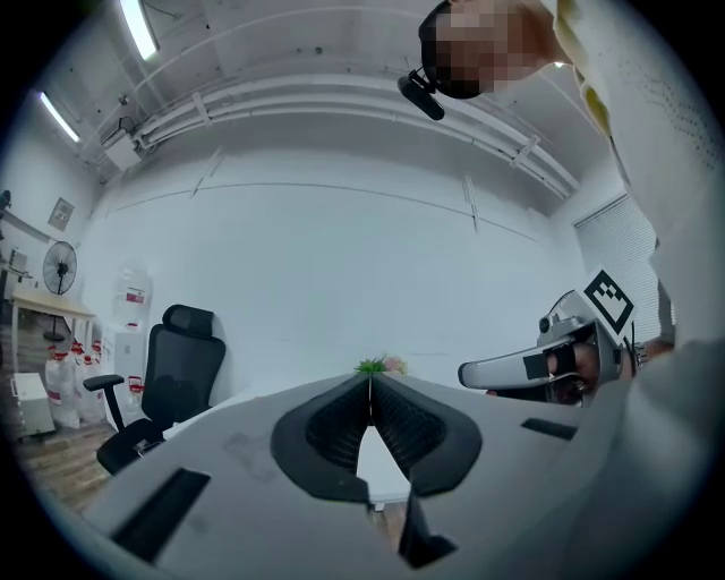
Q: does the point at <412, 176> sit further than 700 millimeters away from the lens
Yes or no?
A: yes
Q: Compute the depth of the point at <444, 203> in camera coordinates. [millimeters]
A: Close to 1179 millimeters.
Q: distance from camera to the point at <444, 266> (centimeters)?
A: Roughly 104.9 centimeters from the viewpoint.
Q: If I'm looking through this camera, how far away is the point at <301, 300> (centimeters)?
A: It's about 92.4 centimeters away.
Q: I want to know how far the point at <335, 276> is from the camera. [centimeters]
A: Looks like 97.4 centimeters.
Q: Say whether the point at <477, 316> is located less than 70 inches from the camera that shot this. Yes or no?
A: yes
